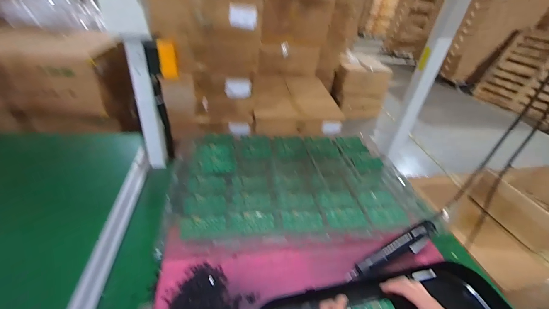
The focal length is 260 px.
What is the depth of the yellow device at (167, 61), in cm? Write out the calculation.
Edge pixels: (164, 38), (171, 79)
Physical size parallel to the image plane ≈ 9.4 cm
Size in pixels = sqrt((171 - 164)^2 + (79 - 38)^2) = 42 px
Depth = focal length * physical size / size in pixels = 260 * 9.4 / 42 = 58.2 cm
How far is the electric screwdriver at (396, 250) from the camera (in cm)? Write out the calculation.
Edge pixels: (348, 281), (434, 224)
Physical size parallel to the image plane ≈ 22.2 cm
Size in pixels = sqrt((434 - 348)^2 + (281 - 224)^2) = 103 px
Depth = focal length * physical size / size in pixels = 260 * 22.2 / 103 = 56.0 cm
